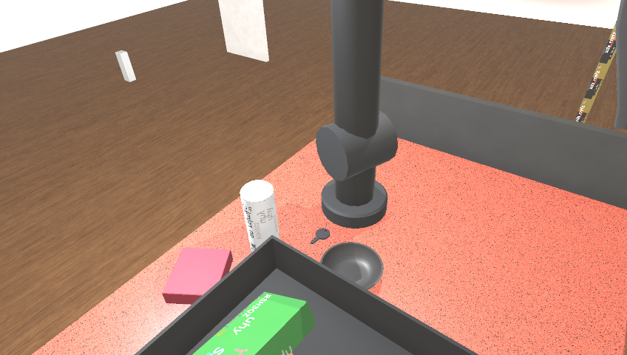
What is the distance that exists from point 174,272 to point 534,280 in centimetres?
57.3

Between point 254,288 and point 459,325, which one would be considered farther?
point 254,288

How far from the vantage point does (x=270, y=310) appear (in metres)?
0.484

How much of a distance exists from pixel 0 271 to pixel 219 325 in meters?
1.536

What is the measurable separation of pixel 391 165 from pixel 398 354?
1.457ft

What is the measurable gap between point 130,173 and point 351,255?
5.858 feet

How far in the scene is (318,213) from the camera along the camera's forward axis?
2.485 ft

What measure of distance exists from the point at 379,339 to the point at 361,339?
26mm

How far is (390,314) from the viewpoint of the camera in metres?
0.511

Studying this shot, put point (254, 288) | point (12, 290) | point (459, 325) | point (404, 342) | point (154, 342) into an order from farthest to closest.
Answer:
point (12, 290)
point (254, 288)
point (459, 325)
point (404, 342)
point (154, 342)

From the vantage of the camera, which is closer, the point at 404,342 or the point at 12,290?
the point at 404,342

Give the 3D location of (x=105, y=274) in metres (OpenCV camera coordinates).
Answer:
(-0.833, 0.386, 1.553)

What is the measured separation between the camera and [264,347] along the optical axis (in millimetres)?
423

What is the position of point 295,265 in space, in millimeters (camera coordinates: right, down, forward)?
(-28, 138, 605)

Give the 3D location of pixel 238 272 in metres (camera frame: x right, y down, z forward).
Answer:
(-0.110, 0.139, 0.566)

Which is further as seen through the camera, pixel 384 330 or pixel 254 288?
pixel 254 288

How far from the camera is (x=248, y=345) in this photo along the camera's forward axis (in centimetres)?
43.2

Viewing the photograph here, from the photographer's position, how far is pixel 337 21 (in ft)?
1.766

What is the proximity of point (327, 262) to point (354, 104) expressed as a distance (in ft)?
0.852

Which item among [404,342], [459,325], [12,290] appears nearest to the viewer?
[404,342]

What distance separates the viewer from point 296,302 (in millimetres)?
482

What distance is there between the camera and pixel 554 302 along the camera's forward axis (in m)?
0.583

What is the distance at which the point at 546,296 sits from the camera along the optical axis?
59.2 cm
